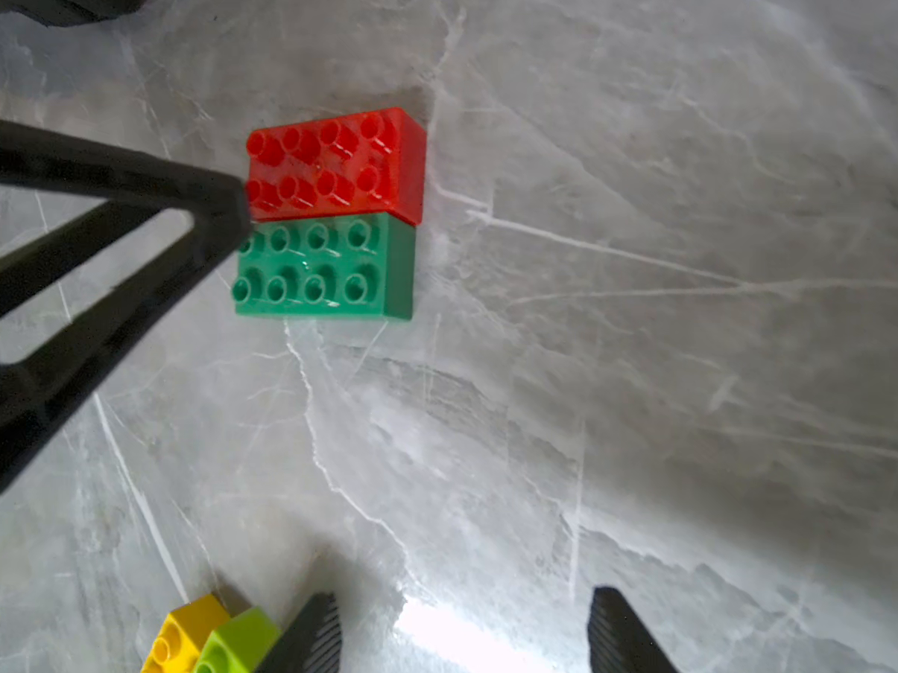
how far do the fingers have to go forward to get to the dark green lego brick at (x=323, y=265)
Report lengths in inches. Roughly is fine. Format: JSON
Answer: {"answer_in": 4}
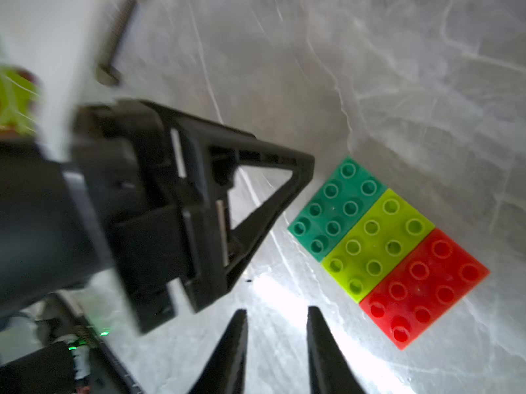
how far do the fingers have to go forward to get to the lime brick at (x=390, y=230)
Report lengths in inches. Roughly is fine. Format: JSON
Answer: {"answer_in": 2}
